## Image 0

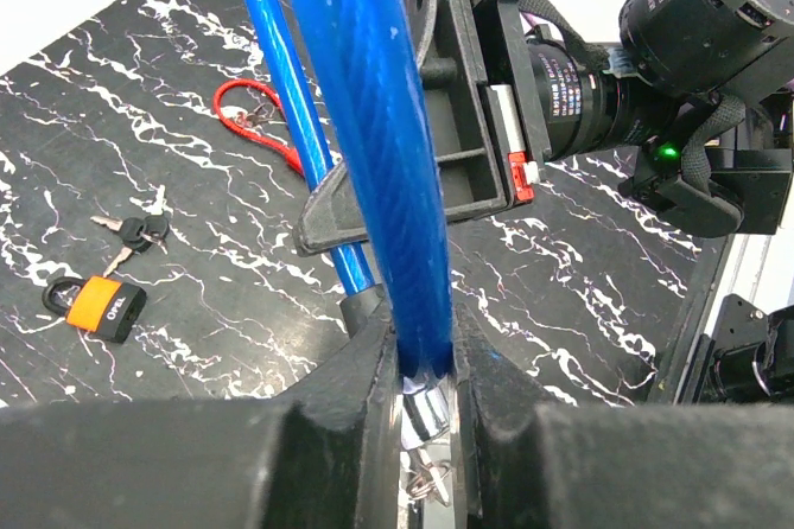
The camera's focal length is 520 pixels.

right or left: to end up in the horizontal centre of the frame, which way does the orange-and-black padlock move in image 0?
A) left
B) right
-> B
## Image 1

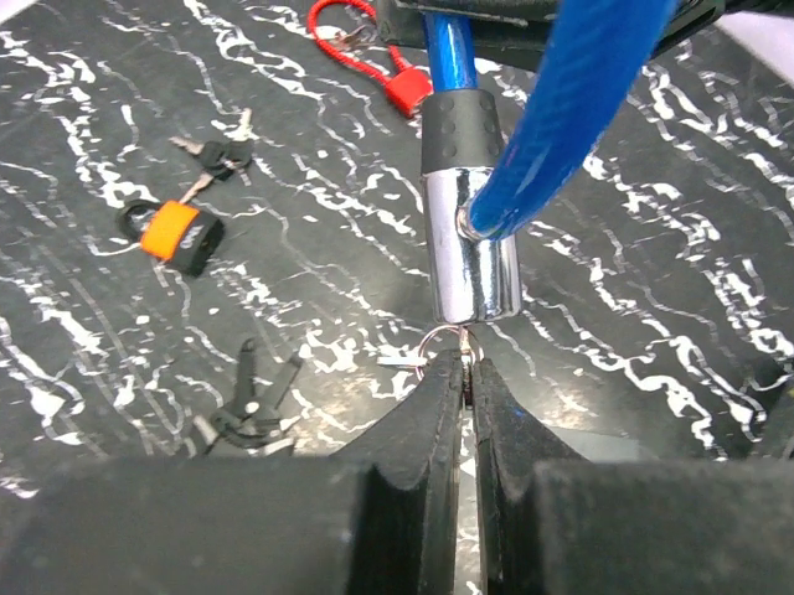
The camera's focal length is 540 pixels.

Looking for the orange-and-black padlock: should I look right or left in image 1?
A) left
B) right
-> A
